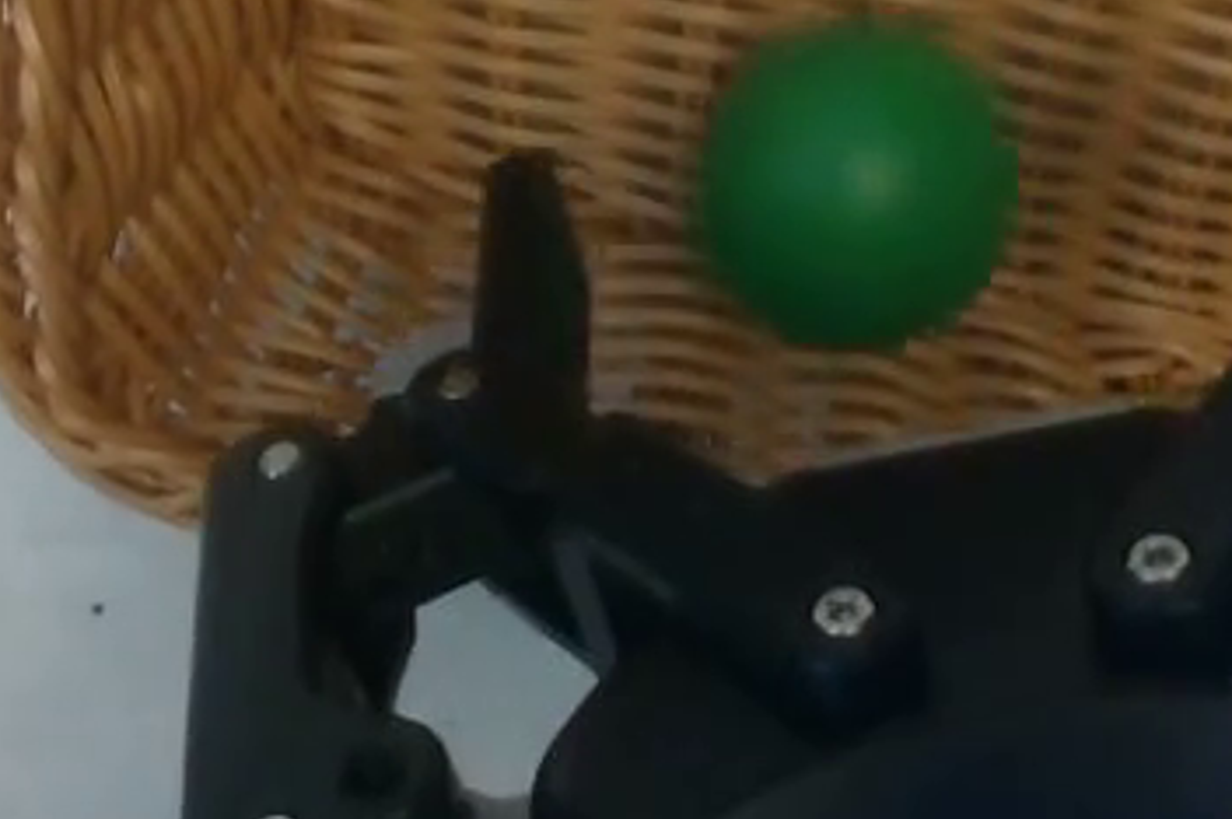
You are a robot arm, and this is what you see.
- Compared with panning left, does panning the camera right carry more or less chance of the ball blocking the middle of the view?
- More.
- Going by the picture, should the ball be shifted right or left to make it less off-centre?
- Left.
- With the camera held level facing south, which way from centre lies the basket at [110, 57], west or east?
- East.
